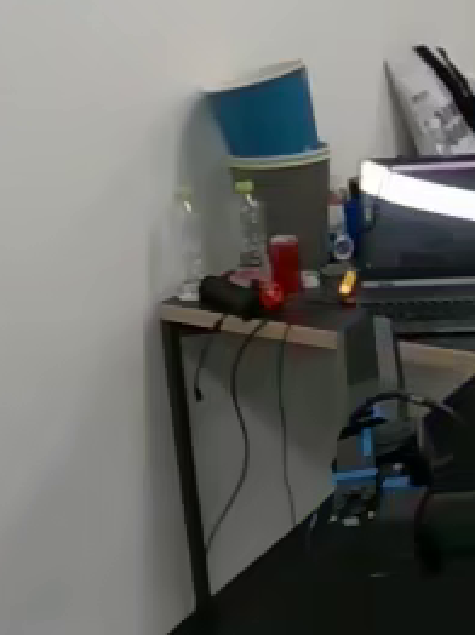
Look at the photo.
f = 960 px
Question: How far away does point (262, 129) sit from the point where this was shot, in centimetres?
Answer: 173.8 centimetres

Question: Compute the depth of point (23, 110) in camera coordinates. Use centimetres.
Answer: 146.8 centimetres

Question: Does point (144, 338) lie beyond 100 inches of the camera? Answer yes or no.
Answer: no

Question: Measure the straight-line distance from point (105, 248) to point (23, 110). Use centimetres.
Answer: 28.1 centimetres

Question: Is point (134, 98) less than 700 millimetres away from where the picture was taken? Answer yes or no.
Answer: no

